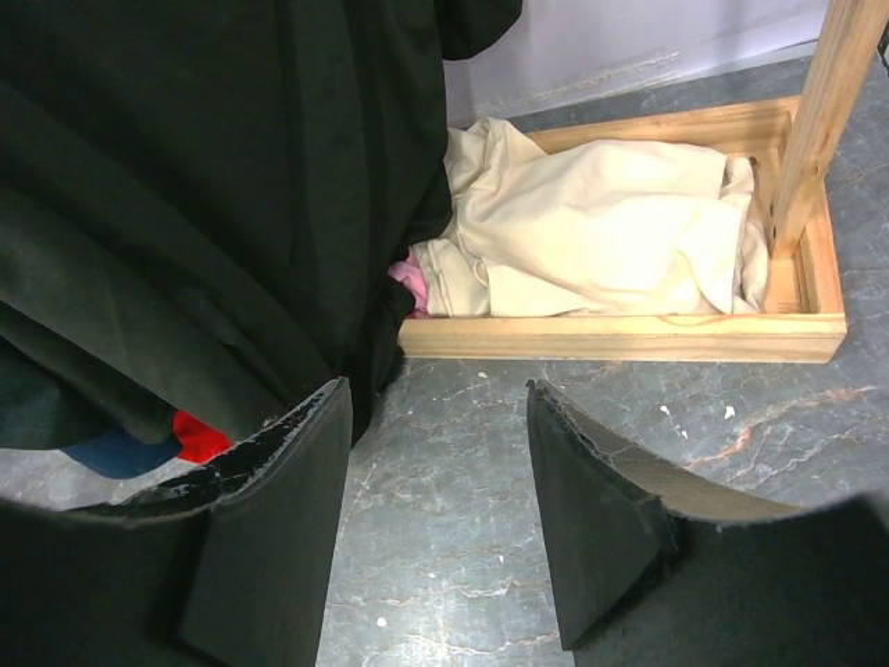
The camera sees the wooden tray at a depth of 486 mm.
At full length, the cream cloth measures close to 245 mm.
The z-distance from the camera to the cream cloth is 446 mm.
